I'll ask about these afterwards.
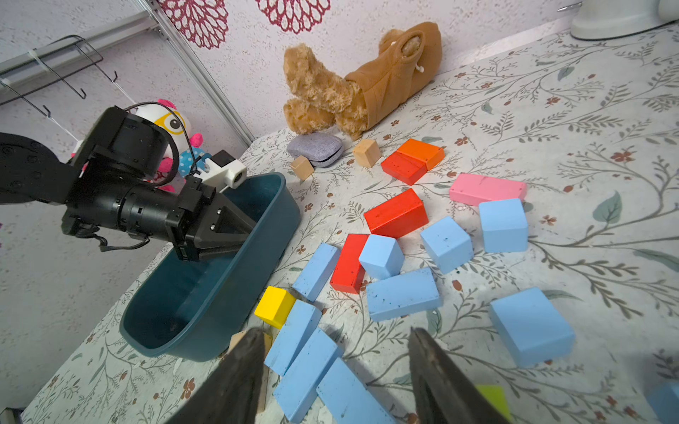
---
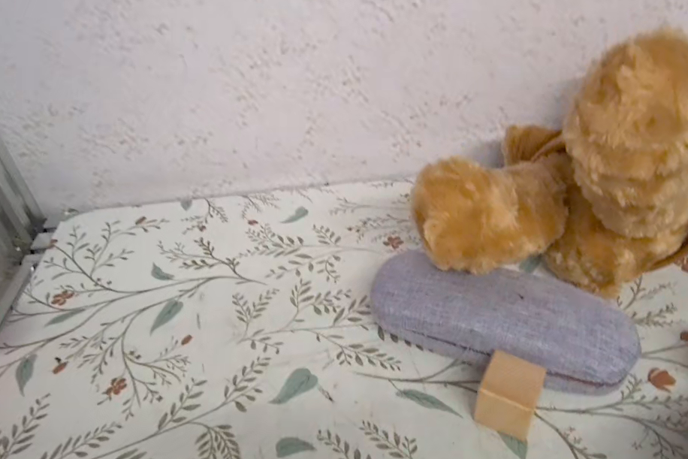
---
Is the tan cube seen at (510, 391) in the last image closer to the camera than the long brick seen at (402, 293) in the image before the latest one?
No
